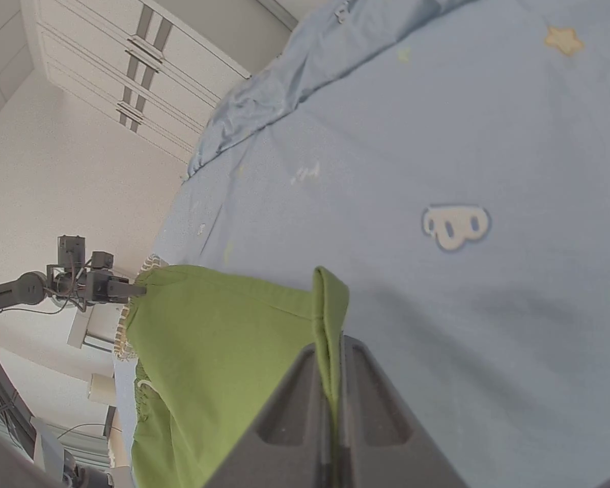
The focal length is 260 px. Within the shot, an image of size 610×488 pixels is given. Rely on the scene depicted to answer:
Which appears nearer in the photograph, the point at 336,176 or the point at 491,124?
the point at 491,124

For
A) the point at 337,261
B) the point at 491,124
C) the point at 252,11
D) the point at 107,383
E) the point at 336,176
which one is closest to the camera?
the point at 491,124

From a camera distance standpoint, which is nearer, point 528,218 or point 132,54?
point 528,218

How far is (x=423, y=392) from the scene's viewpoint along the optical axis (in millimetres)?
146

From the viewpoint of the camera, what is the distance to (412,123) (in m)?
0.237

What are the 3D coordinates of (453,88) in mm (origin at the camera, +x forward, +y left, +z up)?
(208, -147, 150)

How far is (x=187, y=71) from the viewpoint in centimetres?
120.7

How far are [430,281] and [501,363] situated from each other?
0.070 metres

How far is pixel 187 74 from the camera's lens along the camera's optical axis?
4.021ft

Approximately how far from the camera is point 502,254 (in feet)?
0.451

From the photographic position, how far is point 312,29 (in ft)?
1.611

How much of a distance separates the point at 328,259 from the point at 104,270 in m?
0.433

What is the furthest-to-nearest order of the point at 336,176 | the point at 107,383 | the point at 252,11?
the point at 107,383 > the point at 252,11 > the point at 336,176

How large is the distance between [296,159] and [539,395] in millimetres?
394

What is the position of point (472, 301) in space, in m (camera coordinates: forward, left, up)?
(0.143, -0.102, -0.038)

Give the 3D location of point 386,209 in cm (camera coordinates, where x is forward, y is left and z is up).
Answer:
(22.5, -7.2, 3.0)

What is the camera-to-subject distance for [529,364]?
10.6 cm

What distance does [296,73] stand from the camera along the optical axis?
1.592 ft

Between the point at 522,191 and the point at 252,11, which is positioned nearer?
the point at 522,191

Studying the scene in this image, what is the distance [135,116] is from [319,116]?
212.7cm

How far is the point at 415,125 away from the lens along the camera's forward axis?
0.233 m

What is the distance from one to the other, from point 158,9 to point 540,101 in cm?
146.6

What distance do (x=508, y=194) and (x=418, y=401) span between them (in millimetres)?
146
